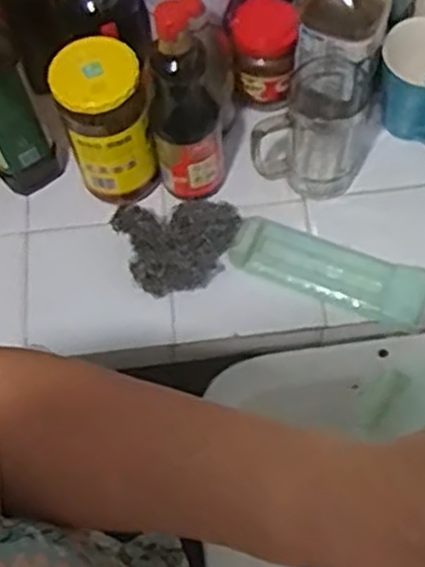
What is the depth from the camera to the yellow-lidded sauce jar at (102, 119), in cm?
77.5
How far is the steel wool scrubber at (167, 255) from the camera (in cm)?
79.2
